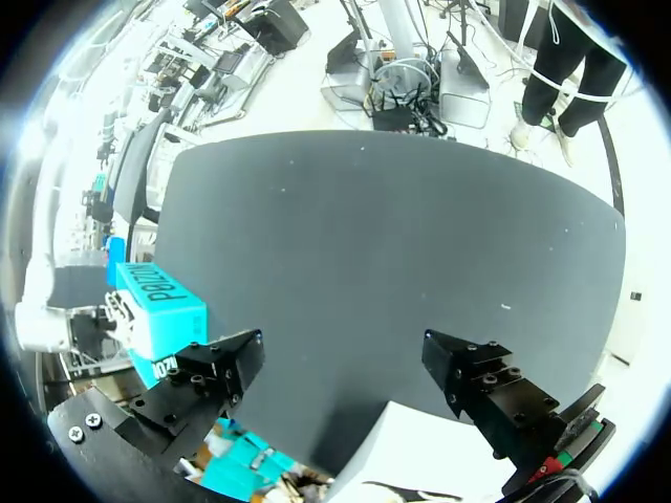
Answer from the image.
camera-to-point <234, 363> distance (centimetres): 7.2
spatial distance point <154, 292> to point <266, 117> (centimetres): 149.8
point <276, 181> or point <266, 117> in front: point <276, 181>
nearest to cam (point <360, 167>|point <154, 292>): point <360, 167>
range to point <354, 439> (centimetres): 29.5
camera-to-point <192, 195> distance (centimetres): 47.1
Euclidean distance point <234, 363> to point <276, 181> (centimetres): 34.4
